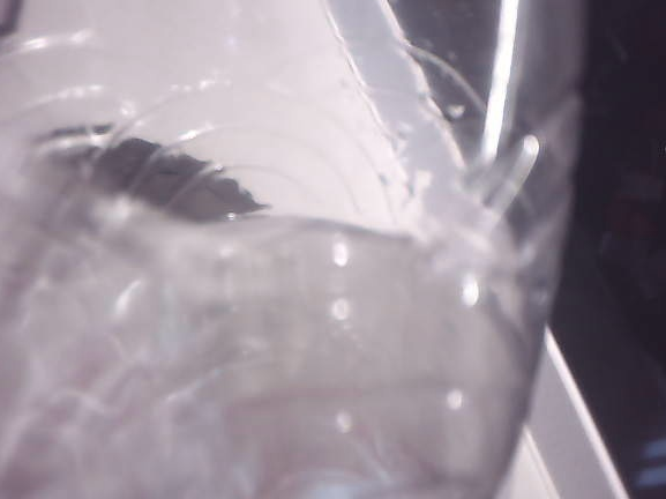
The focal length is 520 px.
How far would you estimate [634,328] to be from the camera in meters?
0.455

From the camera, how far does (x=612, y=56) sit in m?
0.436

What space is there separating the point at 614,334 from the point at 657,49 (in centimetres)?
24.3

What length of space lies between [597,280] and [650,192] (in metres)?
0.087

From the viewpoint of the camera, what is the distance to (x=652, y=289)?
1.453 ft

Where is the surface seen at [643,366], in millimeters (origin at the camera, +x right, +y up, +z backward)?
(272, -103, -456)

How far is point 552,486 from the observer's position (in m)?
0.470

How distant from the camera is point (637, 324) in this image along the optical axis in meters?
0.453

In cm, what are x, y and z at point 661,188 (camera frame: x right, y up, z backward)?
(27.3, 5.0, -42.7)

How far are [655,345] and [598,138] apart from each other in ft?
0.611

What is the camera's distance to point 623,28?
0.429 meters

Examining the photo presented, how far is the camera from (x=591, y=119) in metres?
0.450

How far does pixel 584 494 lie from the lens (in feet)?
1.518

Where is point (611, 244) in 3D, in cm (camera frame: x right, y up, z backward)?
(24.4, 0.5, -45.5)

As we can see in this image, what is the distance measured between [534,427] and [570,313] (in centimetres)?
10.9

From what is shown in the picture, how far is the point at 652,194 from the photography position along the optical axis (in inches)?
17.00
